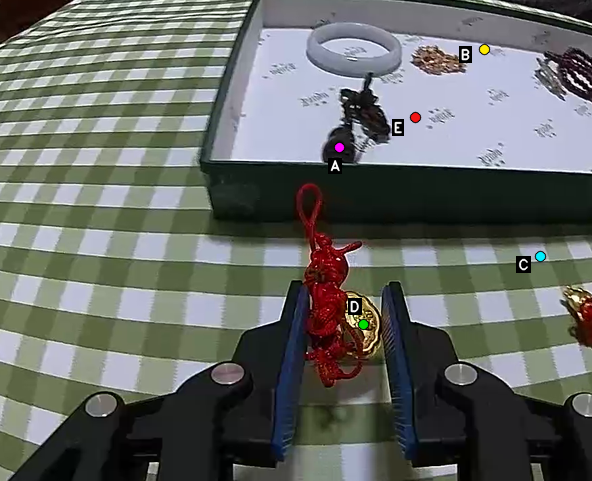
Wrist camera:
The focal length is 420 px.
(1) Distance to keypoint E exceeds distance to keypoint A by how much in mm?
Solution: 38 millimeters
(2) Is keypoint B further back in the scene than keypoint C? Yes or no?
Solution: yes
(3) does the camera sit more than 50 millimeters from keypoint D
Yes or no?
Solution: yes
